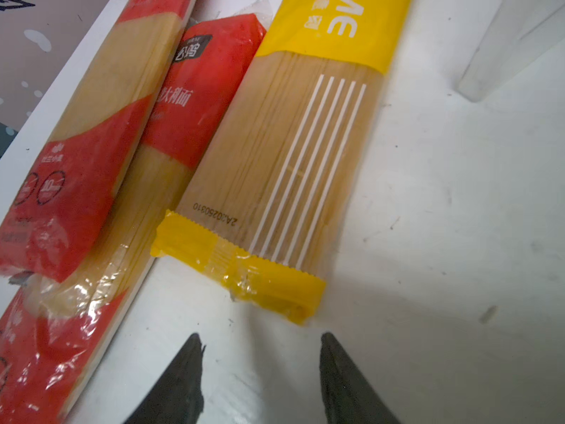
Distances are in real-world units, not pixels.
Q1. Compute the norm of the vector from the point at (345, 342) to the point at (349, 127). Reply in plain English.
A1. About 95 millimeters apart.

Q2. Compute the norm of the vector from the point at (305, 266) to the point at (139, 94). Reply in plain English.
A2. About 142 millimeters apart.

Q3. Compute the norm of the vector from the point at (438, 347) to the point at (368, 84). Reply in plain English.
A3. About 118 millimeters apart.

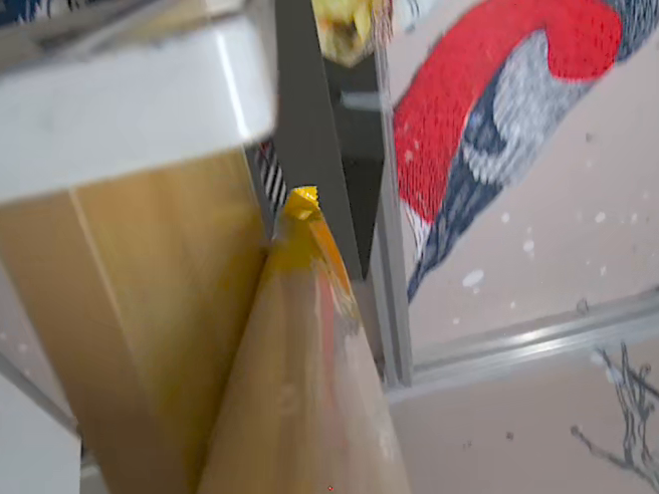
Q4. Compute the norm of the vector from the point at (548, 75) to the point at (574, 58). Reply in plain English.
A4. About 23 millimeters apart.

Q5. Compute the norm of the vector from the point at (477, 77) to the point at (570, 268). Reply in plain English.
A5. About 316 millimeters apart.

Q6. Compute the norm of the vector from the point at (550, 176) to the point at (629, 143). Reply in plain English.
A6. About 79 millimeters apart.

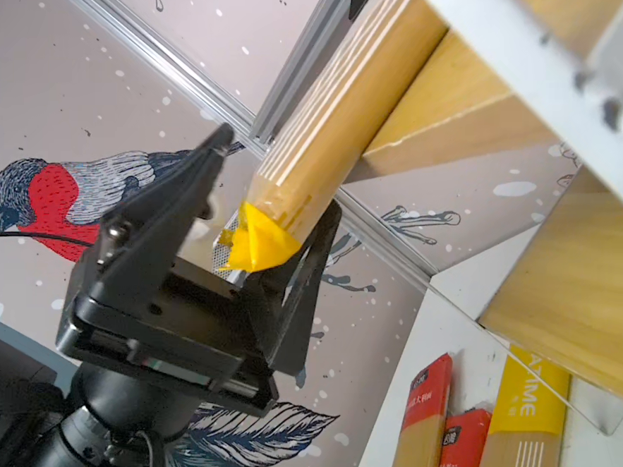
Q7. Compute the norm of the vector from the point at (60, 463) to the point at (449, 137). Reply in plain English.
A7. About 226 millimeters apart.

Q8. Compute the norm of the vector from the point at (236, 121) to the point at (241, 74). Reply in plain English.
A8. About 76 millimeters apart.

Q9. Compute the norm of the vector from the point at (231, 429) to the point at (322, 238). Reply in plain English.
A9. About 586 millimeters apart.

